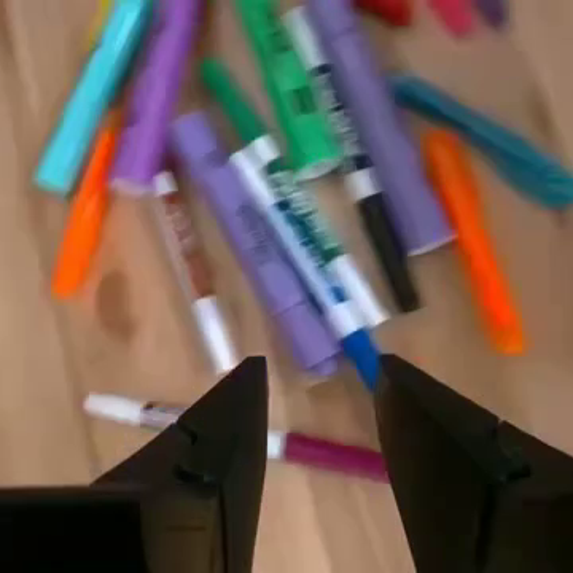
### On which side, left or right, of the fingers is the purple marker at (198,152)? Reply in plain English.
With the gripper as reference, the purple marker at (198,152) sits to the left.

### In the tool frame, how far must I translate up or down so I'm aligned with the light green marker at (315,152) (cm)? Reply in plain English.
The gripper's vertical error to the light green marker at (315,152), expressed in its own frame, is 3.4 cm up.

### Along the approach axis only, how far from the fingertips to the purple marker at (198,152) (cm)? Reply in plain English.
Looking down the gripper's axis, the fingertips are behind the purple marker at (198,152) by 12.4 cm.

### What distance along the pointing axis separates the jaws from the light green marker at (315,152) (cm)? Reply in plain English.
To be level with the light green marker at (315,152), the gripper must still advance 11.4 cm.

